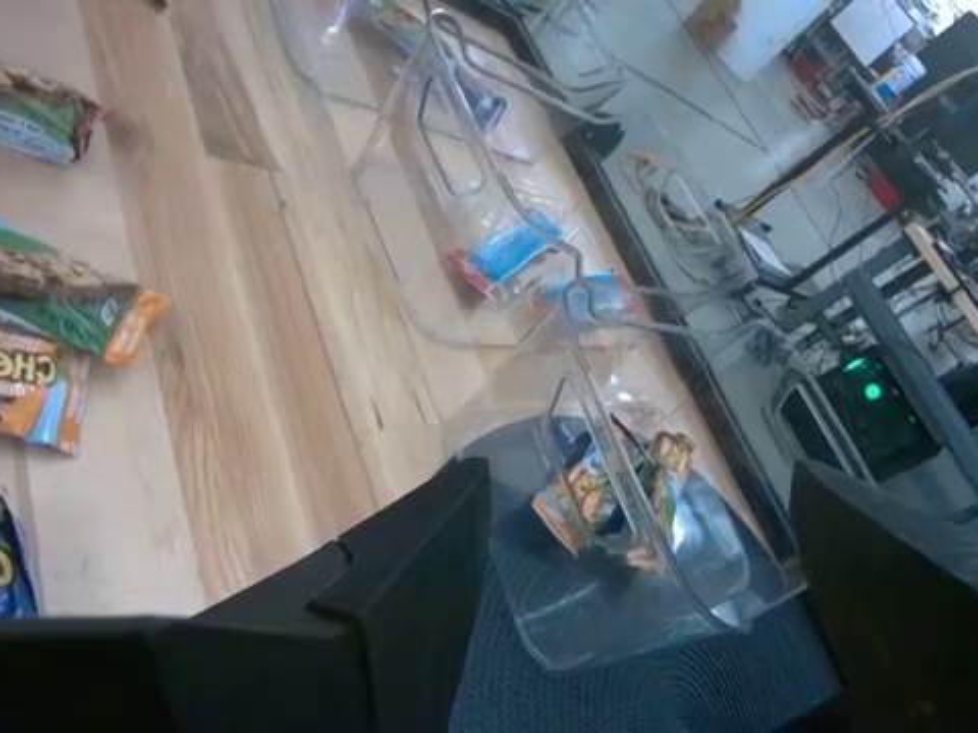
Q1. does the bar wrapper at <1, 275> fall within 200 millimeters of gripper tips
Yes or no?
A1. No

